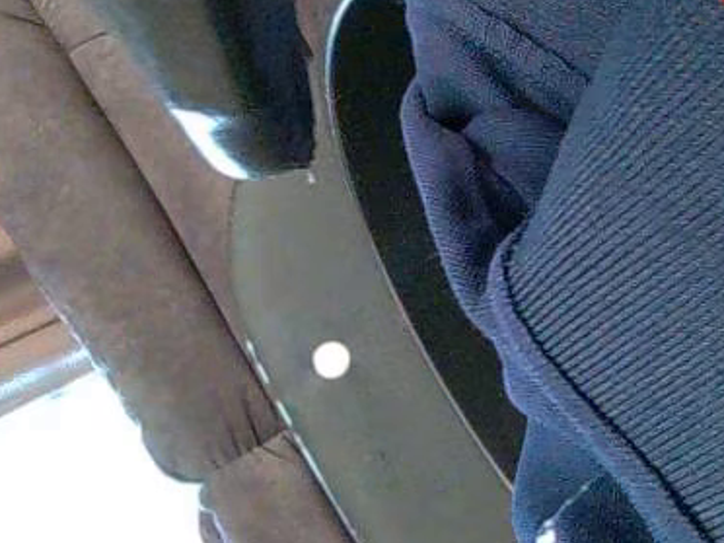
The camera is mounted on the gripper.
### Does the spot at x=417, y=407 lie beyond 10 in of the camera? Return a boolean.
true

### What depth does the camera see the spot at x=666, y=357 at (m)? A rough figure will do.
about 0.08 m

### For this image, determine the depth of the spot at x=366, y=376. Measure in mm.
about 388 mm

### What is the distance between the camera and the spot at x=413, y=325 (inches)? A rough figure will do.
about 13 in

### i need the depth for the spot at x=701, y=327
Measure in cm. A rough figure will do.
about 7 cm

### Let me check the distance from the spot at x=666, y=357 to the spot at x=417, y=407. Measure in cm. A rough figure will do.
about 31 cm

